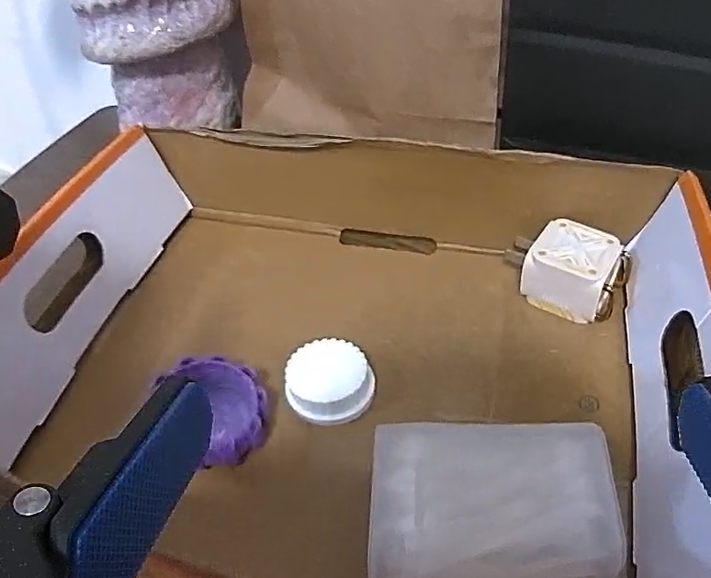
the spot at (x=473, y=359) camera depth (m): 0.27
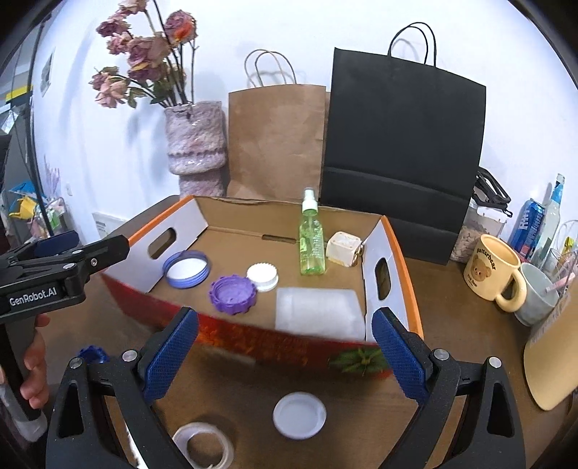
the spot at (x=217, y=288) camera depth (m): 0.25
